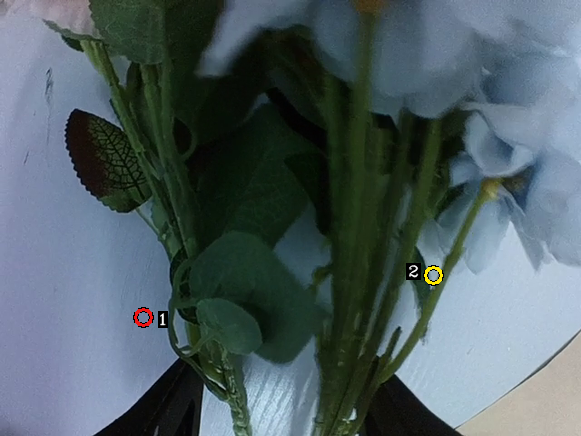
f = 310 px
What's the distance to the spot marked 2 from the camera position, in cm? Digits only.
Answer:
9.8
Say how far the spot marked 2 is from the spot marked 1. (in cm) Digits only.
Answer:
10.2
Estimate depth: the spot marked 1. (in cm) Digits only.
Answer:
9.5
